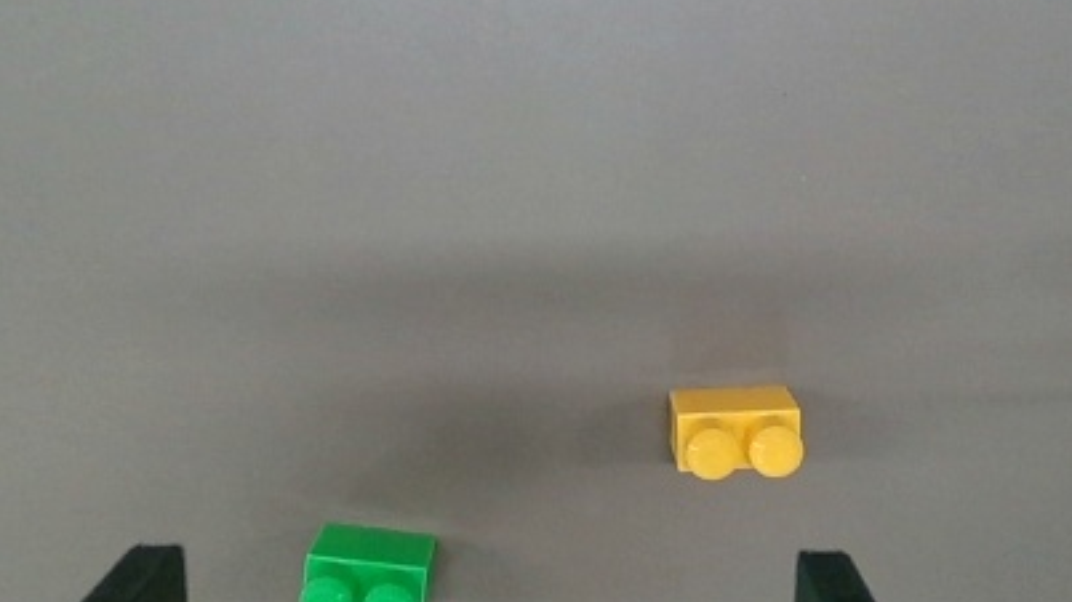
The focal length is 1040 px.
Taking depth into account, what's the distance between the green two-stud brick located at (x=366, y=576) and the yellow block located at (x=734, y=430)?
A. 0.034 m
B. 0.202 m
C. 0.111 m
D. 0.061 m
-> B. 0.202 m
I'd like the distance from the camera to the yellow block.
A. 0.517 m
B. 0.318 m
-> A. 0.517 m
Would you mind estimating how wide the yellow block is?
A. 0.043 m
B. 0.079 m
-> A. 0.043 m
